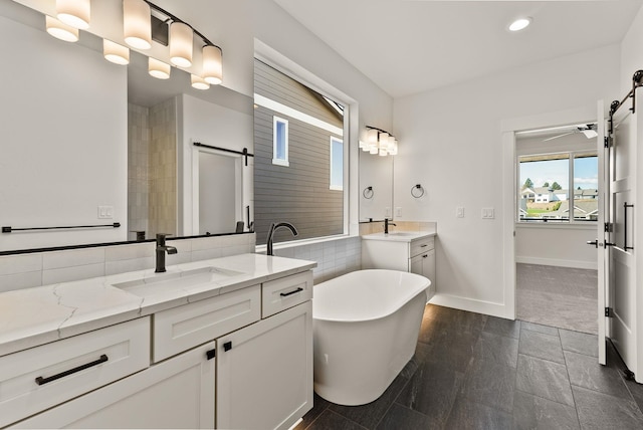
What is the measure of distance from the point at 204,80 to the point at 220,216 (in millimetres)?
822

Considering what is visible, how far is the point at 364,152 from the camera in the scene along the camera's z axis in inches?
136

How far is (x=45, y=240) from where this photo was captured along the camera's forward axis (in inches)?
46.8

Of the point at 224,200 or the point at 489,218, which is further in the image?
the point at 489,218

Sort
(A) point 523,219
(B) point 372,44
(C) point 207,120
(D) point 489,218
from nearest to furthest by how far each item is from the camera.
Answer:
(C) point 207,120 < (B) point 372,44 < (D) point 489,218 < (A) point 523,219

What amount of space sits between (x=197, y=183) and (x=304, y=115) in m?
2.17

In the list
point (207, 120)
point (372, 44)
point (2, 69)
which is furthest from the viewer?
point (372, 44)

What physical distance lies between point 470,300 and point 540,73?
2572mm

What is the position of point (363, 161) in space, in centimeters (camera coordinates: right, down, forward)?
(48, -62, 342)

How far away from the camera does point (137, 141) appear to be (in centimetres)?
147

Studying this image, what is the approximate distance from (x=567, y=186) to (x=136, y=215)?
7.25 meters

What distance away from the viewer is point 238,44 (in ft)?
6.48

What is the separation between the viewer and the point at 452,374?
214cm

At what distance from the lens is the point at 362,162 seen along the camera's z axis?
3402 millimetres

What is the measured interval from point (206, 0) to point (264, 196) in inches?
65.3

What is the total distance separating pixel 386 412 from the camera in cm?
175

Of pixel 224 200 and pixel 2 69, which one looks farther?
pixel 224 200

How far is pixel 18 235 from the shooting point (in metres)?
1.13

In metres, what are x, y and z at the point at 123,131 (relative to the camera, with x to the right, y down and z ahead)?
(-0.96, -0.40, 1.42)

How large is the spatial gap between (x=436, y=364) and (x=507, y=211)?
1.91 m

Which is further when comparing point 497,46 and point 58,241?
point 497,46

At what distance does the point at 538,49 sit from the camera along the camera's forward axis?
2.85 m

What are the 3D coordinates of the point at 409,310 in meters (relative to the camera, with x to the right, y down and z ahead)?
(0.62, 0.68, 2.08)
